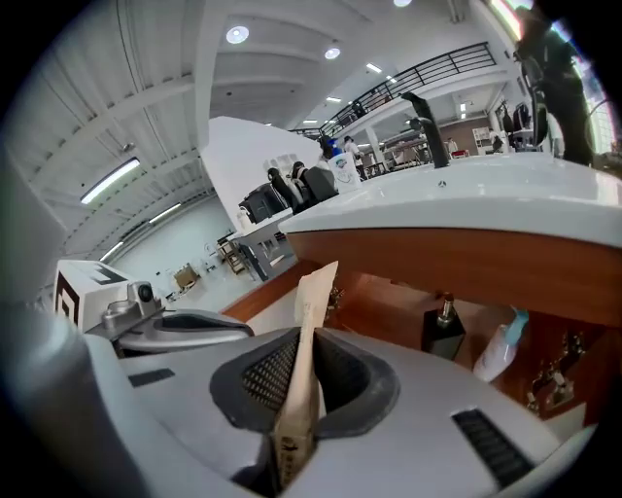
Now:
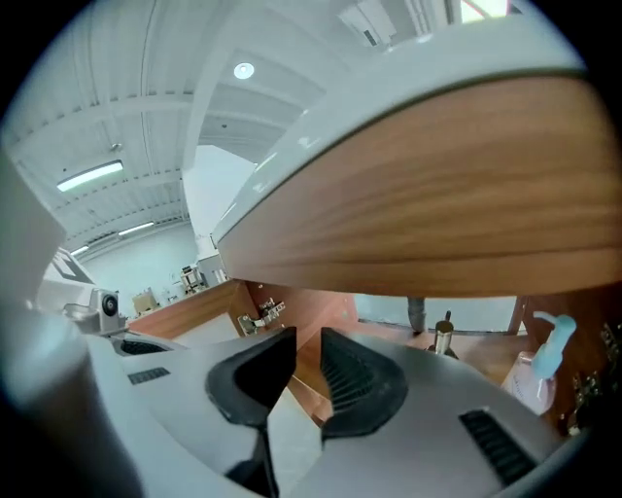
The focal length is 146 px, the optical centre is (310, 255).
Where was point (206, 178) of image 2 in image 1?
[224, 150]
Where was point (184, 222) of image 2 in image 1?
[210, 196]
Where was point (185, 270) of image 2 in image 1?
[220, 242]
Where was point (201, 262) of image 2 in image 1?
[246, 236]
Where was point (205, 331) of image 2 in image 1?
[286, 298]
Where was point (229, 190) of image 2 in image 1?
[249, 157]
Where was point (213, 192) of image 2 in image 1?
[233, 162]
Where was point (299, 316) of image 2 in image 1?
[347, 280]
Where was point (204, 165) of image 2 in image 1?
[219, 138]
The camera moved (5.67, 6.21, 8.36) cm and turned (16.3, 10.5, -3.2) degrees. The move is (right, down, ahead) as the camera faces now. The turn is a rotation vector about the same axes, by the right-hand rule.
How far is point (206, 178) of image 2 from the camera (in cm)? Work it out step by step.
Match in image 1: (224, 150)
Lens distortion: too large to triangulate
Estimated depth ≈ 287.5 cm
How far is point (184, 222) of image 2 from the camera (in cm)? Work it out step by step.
Match in image 1: (210, 196)
Lens distortion: too large to triangulate
Estimated depth ≈ 428.6 cm
